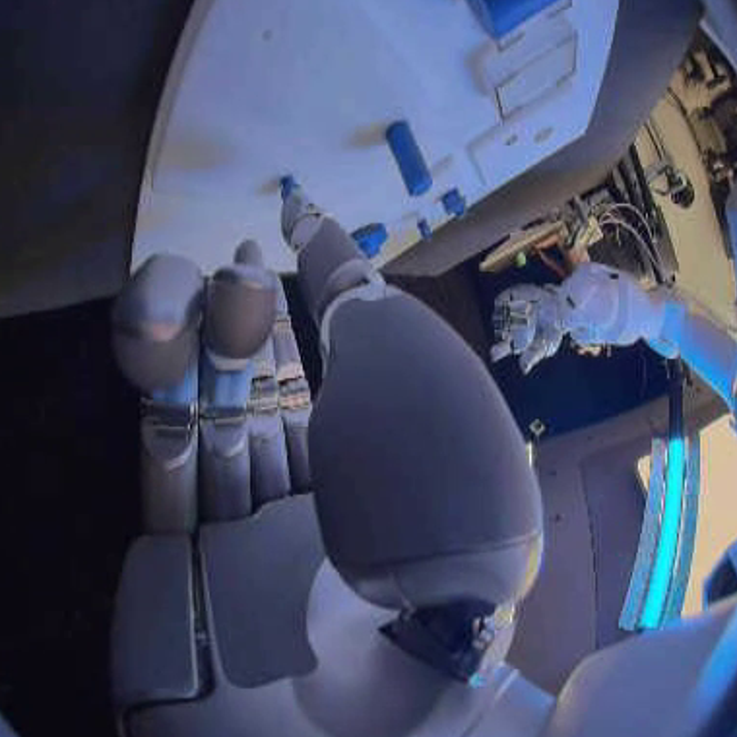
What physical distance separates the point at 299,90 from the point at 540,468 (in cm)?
308.2

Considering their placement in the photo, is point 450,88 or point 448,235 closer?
point 450,88

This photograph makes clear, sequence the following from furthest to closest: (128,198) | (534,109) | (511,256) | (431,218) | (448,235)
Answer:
(511,256) → (448,235) → (431,218) → (534,109) → (128,198)

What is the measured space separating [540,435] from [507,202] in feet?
9.629

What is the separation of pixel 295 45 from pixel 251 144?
0.165ft

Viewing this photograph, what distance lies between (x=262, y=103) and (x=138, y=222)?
0.092 metres

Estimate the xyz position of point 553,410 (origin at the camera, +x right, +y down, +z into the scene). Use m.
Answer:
(2.072, 0.406, 2.559)

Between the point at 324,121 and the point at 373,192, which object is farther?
the point at 373,192

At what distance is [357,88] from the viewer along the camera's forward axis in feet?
0.339

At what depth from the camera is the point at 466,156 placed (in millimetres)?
209

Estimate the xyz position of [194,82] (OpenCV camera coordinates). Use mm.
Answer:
(-63, -86, 60)

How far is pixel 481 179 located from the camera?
0.269m

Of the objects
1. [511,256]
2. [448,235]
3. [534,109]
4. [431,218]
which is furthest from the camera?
[511,256]

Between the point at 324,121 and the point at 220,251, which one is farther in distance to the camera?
the point at 220,251

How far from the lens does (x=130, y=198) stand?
0.097m

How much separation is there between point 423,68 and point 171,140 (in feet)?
0.440

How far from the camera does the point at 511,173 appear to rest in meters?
0.285

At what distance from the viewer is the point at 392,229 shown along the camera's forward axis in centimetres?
31.2

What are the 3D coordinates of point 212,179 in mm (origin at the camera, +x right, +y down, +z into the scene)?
(-84, -82, 110)

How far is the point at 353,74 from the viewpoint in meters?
0.094

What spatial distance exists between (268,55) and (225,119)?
3.2 centimetres

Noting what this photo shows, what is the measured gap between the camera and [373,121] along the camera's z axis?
0.130 m

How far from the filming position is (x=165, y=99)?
6.1cm
